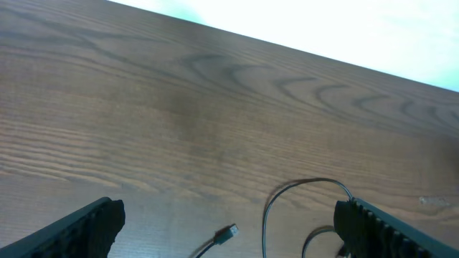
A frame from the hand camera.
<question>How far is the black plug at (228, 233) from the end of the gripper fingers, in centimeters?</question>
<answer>About 32.6 cm.</answer>
